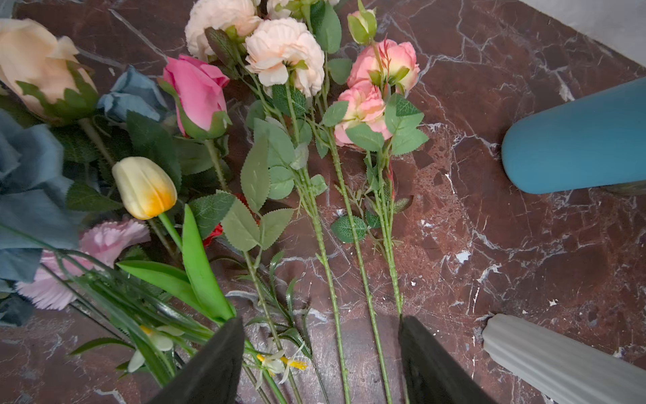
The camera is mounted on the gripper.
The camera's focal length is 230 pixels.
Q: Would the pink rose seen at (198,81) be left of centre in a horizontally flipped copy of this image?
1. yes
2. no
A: 2
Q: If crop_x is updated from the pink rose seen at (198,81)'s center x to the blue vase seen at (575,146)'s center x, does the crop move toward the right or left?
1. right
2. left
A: 1
